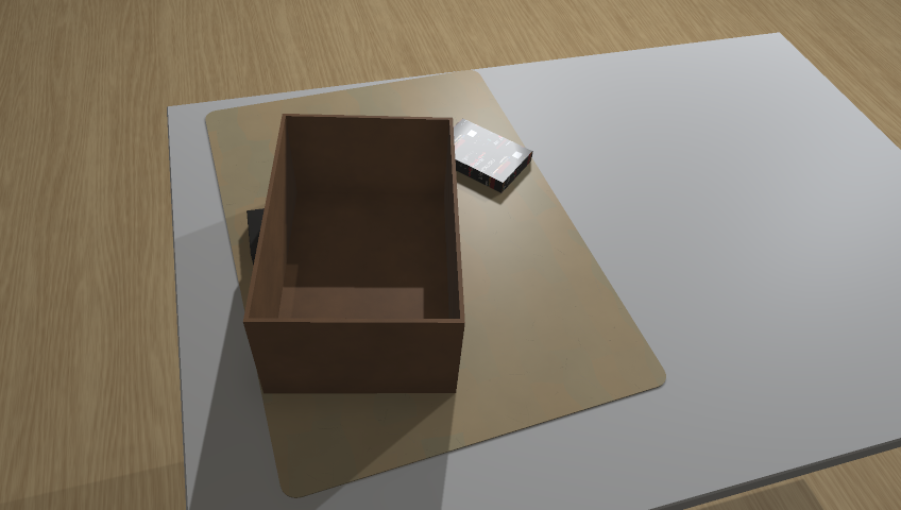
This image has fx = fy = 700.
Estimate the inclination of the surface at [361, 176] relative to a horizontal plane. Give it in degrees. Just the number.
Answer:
90
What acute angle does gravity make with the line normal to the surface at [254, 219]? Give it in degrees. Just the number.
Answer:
0
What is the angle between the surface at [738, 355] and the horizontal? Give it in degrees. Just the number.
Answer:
0
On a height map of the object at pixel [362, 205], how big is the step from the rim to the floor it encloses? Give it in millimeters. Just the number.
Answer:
125
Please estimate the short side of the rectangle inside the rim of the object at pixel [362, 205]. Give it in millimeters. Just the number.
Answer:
191
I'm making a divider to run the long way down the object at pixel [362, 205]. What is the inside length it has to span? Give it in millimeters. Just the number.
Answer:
287
